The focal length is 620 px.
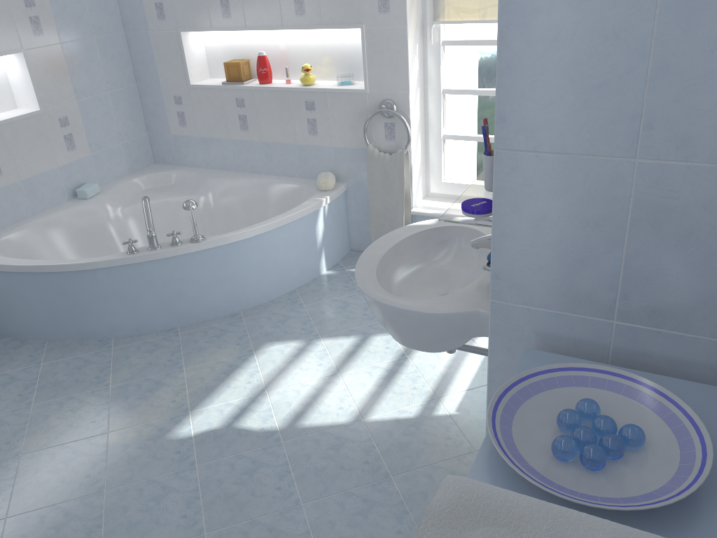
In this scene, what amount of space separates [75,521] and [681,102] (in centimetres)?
222

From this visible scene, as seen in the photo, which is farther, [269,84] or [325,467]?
[269,84]

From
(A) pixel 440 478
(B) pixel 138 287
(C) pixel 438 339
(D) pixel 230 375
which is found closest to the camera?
(C) pixel 438 339

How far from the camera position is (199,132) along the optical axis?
411cm

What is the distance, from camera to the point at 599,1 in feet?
3.30

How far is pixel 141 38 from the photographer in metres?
3.99

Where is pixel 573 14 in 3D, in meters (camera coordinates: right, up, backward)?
(0.36, 0.42, -1.03)

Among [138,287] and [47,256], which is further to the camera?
[47,256]

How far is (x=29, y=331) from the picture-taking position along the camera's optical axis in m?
3.24

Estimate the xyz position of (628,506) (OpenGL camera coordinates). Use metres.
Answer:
(0.38, -0.34, -0.88)

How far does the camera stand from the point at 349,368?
2.83 m

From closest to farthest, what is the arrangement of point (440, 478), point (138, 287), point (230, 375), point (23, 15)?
point (440, 478), point (230, 375), point (138, 287), point (23, 15)

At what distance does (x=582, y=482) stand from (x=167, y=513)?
1656 millimetres

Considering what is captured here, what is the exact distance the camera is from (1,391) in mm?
2871

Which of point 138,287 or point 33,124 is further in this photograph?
point 33,124

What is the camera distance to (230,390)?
2.75 metres

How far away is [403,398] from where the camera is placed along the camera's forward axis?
8.59 ft

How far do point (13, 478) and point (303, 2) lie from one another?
8.73 ft

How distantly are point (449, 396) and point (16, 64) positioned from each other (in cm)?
299

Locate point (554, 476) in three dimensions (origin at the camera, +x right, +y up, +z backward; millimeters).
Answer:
(305, -322, -966)

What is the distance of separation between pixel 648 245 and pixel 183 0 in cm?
340

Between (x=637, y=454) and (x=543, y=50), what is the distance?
70 cm

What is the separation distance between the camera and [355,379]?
2762mm
